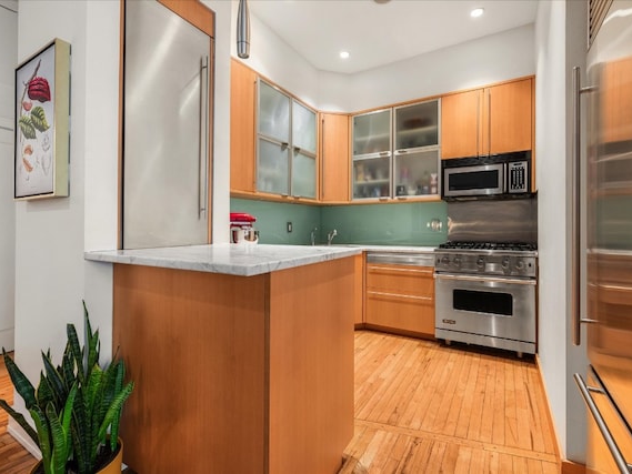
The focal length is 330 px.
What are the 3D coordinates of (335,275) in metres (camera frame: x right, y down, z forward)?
(0.09, 0.17, 1.47)

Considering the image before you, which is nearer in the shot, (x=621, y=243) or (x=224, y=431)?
(x=621, y=243)

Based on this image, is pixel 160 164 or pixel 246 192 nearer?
pixel 160 164

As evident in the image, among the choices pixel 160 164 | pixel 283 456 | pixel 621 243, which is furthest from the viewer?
pixel 160 164

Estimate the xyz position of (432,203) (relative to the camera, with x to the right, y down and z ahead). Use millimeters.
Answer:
(1350, -385, 3832)

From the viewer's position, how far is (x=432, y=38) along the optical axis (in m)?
3.36

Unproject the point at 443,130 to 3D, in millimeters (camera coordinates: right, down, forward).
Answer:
(1333, -1111, 3452)

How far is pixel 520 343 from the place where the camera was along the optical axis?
2.79 metres

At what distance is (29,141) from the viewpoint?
1656 millimetres

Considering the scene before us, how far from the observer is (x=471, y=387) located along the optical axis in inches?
91.1

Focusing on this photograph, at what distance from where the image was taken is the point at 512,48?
10.4 ft

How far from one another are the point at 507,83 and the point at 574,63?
2.02 meters

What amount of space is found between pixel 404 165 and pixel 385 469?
2943 mm

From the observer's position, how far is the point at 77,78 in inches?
58.7

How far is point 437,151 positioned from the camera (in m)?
3.50

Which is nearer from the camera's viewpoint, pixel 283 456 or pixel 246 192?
pixel 283 456

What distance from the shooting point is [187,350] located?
1.24 meters

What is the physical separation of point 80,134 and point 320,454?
1687 mm

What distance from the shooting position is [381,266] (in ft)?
11.6

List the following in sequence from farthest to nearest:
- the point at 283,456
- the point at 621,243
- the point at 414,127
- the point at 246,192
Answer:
the point at 414,127
the point at 246,192
the point at 283,456
the point at 621,243

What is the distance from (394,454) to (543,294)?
5.14ft

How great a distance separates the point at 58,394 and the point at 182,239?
0.87 metres

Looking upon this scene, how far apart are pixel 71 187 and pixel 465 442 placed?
7.46 ft
